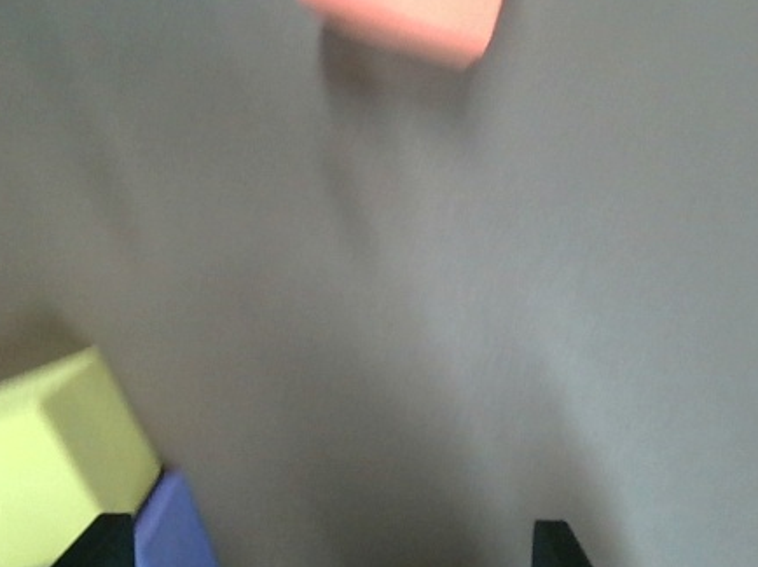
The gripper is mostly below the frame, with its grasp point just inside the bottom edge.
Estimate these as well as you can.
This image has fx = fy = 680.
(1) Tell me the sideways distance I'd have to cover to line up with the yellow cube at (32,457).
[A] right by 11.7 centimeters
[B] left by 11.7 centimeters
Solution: [B]
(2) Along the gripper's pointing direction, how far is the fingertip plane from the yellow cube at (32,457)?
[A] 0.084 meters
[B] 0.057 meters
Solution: [A]
